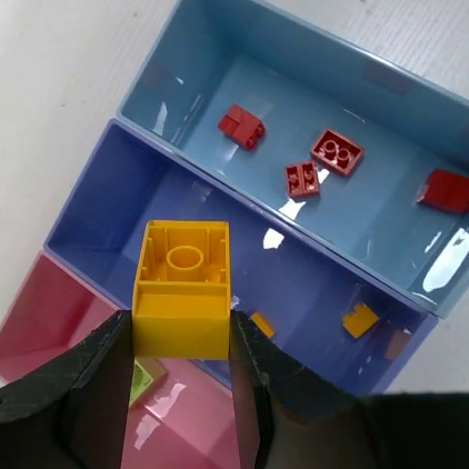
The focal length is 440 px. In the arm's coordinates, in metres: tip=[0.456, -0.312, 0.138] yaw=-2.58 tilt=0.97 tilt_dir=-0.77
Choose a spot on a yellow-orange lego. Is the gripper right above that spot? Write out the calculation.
Yellow-orange lego: pixel (183, 289)
Going straight down, the gripper lands at: (179, 320)
Offset right in the image ≈ 0.003 m
Offset up in the image ≈ 0.011 m
Image right, in the arm's axes = (cos(yaw), sin(yaw)) = (cos(-2.58), sin(-2.58)) = (-0.846, -0.533)
Image up, in the arm's axes = (-sin(yaw), cos(yaw)) = (0.533, -0.846)
Move = offset right × image right + offset up × image up = 0.003 × (-0.846, -0.533) + 0.011 × (0.533, -0.846) = (0.003, -0.011) m
Target = tip + move = (0.456, -0.312) + (0.003, -0.011) = (0.459, -0.323) m
Distance to move = √(0.003² + (-0.011)²) = 0.011 m
Lined up (within 0.02 m)? 0.011 < 0.02, so yes
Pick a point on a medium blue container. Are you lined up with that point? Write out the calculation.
Medium blue container: pixel (129, 190)
Going straight down, the gripper lands at: (179, 320)
Offset right in the image ≈ -0.064 m
Offset up in the image ≈ 0.067 m
Image right, in the arm's axes = (cos(yaw), sin(yaw)) = (cos(-2.58), sin(-2.58)) = (-0.846, -0.533)
Image up, in the arm's axes = (-sin(yaw), cos(yaw)) = (0.533, -0.846)
Move = offset right × image right + offset up × image up = -0.064 × (-0.846, -0.533) + 0.067 × (0.533, -0.846) = (0.090, -0.023) m
Target = tip + move = (0.456, -0.312) + (0.090, -0.023) = (0.546, -0.335) m
Distance to move = √(0.090² + (-0.023)²) = 0.093 m
Lined up (within 0.02 m)? 0.093 ≥ 0.02, so no
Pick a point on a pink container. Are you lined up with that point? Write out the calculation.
Pink container: pixel (32, 328)
Going straight down, the gripper lands at: (179, 320)
Offset right in the image ≈ -0.117 m
Offset up in the image ≈ -0.011 m
Image right, in the arm's axes = (cos(yaw), sin(yaw)) = (cos(-2.58), sin(-2.58)) = (-0.846, -0.533)
Image up, in the arm's axes = (-sin(yaw), cos(yaw)) = (0.533, -0.846)
Move = offset right × image right + offset up × image up = -0.117 × (-0.846, -0.533) + (-0.011) × (0.533, -0.846) = (0.093, 0.072) m
Target = tip + move = (0.456, -0.312) + (0.093, 0.072) = (0.549, -0.240) m
Distance to move = √(0.093² + 0.072²) = 0.118 m
Lined up (within 0.02 m)? 0.118 ≥ 0.02, so no
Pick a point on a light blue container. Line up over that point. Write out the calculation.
Light blue container: pixel (460, 117)
Going straight down, the gripper lands at: (179, 320)
Offset right in the image ≈ 0.098 m
Offset up in the image ≈ 0.078 m
Image right, in the arm's axes = (cos(yaw), sin(yaw)) = (cos(-2.58), sin(-2.58)) = (-0.846, -0.533)
Image up, in the arm's axes = (-sin(yaw), cos(yaw)) = (0.533, -0.846)
Move = offset right × image right + offset up × image up = 0.098 × (-0.846, -0.533) + 0.078 × (0.533, -0.846) = (-0.041, -0.118) m
Target = tip + move = (0.456, -0.312) + (-0.041, -0.118) = (0.415, -0.430) m
Distance to move = √((-0.041)² + (-0.118)²) = 0.125 m
Lined up already (within 0.02 m)? 0.125 ≥ 0.02, so no
